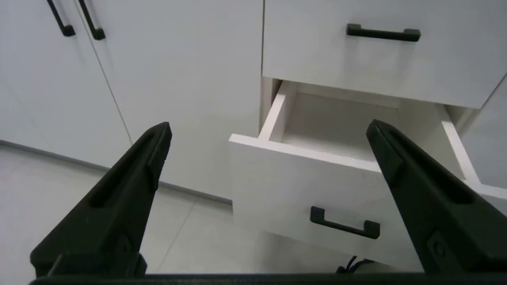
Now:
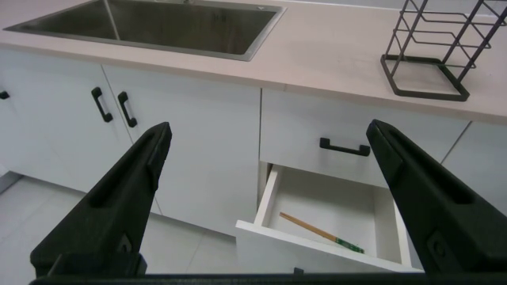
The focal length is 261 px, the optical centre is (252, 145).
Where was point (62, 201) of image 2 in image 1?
[35, 169]
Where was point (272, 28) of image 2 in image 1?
out of view
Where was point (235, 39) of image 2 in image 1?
out of view
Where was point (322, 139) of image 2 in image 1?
[349, 26]
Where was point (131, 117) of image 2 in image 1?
[96, 26]
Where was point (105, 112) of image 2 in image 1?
[64, 24]
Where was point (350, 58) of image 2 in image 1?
out of view
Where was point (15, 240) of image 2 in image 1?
out of view
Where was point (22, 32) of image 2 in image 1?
out of view
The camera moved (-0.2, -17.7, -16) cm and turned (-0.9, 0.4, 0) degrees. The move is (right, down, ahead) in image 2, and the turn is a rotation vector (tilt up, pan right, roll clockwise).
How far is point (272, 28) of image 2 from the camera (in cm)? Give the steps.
Same point in image 1: out of view, so can't triangulate
Depth by eye ≈ 71.9 cm
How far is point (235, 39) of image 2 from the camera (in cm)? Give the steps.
Same point in image 1: out of view, so can't triangulate
Depth by eye ≈ 89.5 cm
